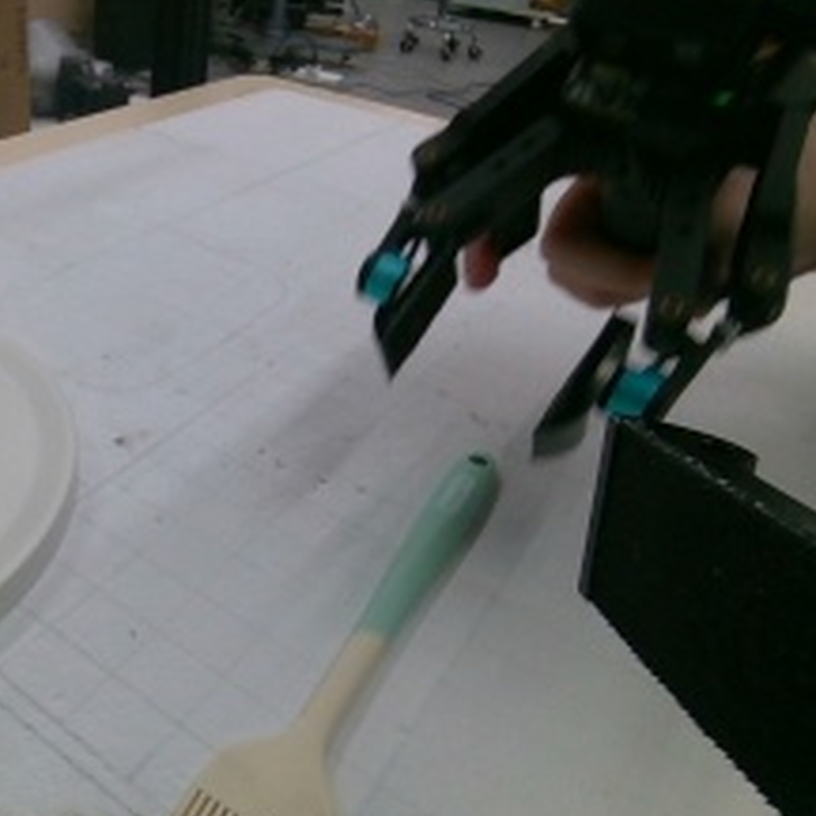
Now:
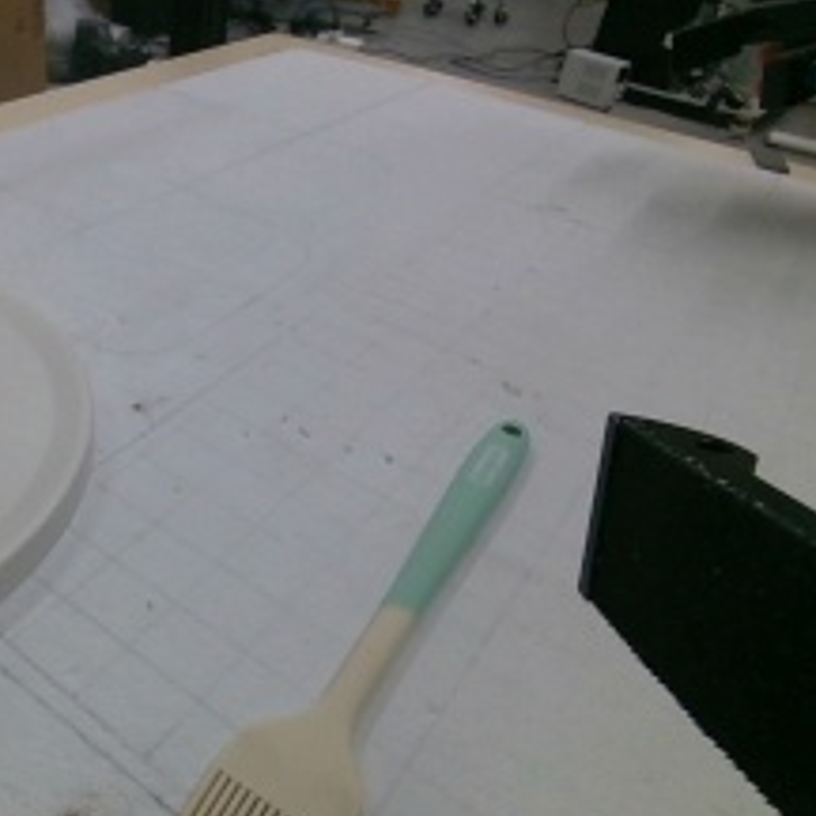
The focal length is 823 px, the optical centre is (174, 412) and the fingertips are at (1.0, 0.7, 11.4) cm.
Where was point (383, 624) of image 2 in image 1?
[356, 648]
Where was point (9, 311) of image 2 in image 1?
out of view
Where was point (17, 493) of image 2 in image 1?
[4, 525]
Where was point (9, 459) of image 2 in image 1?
out of view
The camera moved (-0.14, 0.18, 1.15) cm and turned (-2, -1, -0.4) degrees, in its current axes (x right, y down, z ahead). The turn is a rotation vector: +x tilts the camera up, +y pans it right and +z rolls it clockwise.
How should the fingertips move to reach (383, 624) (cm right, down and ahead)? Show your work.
Match in image 1: (356, 648)
Lens distortion: small
Without the rotation = (356, 648) rotated by (2, 1, 0.4) degrees = (368, 619)
Parallax in x = 368 - 383 = -15 px
Pixels from centre = 368 - 174 = 194 px
Depth = (focal length · move right - pixels from centre · move ahead) / parallax = (823 · (-0.14) - 194 · 1.15) / (-15) = (-115.22 - 223.1) / (-15) = -338.32 / (-15) = 22.6 cm
Right of the camera = (x - centre x) · depth / focal length = (383 - 174) · 22.6 / 823 = 5.7 cm
Down from the camera = (y - centre y) · depth / focal length = (624 - 412) · 22.6 / 823 = 5.8 cm
From the fingertips = (right, down, depth) - fingertips = (5.7, 5.8, 22.6) - (1.0, 0.7, 11.4) = (4.7, 5.1, 11.2) cm
Would closing now pinch that exact spot? no
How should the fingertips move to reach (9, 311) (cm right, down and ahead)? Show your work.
Match in image 1: out of view, so can't triangulate
Depth ≈ 32.0 cm
Right of the camera = (x - centre x) · depth / focal length = (9 - 174) · 32.0 / 823 = -6.4 cm
Down from the camera = (y - centre y) · depth / focal length = (311 - 412) · 32.0 / 823 = -3.9 cm
From the fingertips = (right, down, depth) - fingertips = (-6.4, -3.9, 32.0) - (1.0, 0.7, 11.4) = (-7.4, -4.6, 20.6) cm
Would closing now pinch that exact spot? no
